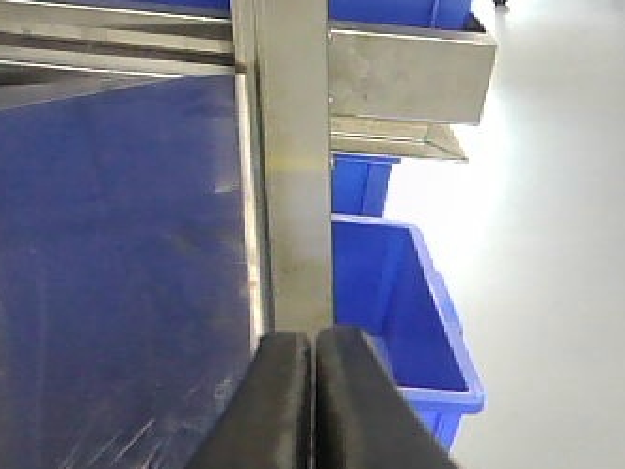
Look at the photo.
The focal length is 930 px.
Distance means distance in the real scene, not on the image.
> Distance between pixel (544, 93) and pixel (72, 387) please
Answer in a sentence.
I get 229.1cm.
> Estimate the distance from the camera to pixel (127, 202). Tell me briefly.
Estimated at 47.3cm.
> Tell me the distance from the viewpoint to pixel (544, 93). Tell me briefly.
Around 248.6cm.
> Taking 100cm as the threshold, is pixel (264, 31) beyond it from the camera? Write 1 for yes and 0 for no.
0
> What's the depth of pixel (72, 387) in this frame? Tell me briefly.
35.2cm from the camera.
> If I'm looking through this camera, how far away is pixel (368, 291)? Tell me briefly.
126.2cm from the camera.
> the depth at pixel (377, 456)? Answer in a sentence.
Pixel (377, 456) sits about 8.7cm away.
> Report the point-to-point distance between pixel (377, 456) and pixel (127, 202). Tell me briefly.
About 40.1cm apart.
